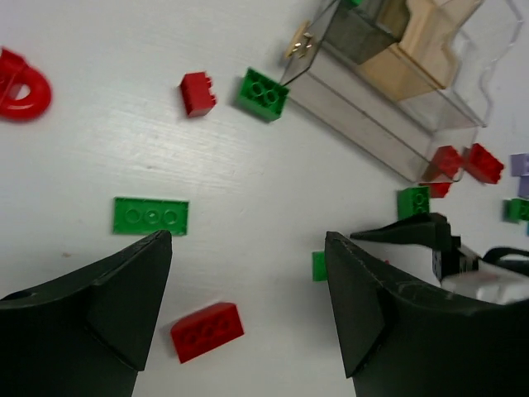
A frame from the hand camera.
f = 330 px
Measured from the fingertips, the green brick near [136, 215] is 17 cm away.
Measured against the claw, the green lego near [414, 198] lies right.
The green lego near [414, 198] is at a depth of 39 cm.
